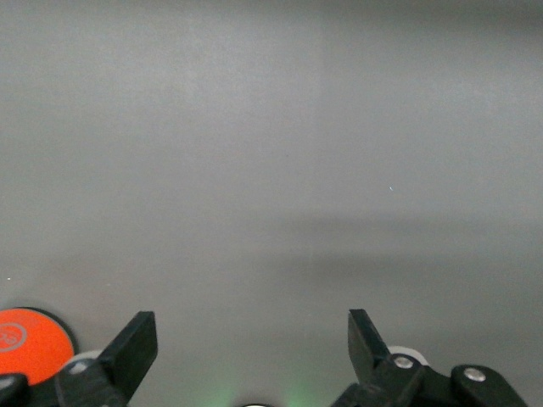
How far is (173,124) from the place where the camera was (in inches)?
21.83

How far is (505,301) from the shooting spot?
24.99 inches

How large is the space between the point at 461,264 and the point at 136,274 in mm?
615

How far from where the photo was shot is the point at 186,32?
1.711ft

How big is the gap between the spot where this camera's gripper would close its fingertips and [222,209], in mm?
437

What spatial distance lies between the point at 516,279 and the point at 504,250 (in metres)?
0.067

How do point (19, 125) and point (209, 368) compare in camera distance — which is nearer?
point (19, 125)

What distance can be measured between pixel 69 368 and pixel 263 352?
1.978 ft

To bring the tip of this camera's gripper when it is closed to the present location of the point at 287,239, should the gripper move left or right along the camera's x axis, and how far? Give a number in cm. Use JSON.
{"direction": "right", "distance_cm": 3.4}

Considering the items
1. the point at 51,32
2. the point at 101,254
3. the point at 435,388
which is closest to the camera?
the point at 435,388

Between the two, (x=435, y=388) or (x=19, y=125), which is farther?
(x=19, y=125)

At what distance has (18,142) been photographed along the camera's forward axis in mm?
560

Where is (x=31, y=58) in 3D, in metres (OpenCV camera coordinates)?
(-0.393, -0.242, 0.529)

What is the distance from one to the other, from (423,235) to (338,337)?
260 mm

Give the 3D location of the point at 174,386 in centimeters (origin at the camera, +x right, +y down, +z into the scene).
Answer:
(-20.6, 37.1, 67.5)

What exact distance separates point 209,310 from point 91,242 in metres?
0.253

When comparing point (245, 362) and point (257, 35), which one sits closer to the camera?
point (257, 35)

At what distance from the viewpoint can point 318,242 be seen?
0.605 metres

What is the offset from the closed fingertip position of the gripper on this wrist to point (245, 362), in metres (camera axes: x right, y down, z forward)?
(-0.047, 0.252, 0.498)

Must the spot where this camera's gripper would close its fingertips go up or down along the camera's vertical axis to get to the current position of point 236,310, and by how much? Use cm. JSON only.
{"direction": "down", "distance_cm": 13.8}

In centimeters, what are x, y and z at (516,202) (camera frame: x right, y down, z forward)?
(43.8, -0.9, 59.0)

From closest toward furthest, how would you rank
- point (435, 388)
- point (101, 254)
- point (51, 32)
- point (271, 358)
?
point (435, 388) < point (51, 32) < point (101, 254) < point (271, 358)

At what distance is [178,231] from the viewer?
23.57 inches

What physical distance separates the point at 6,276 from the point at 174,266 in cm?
32.0

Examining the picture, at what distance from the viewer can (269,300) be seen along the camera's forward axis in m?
0.631

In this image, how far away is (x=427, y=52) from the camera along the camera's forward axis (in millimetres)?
531

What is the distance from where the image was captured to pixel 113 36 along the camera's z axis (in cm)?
52.2
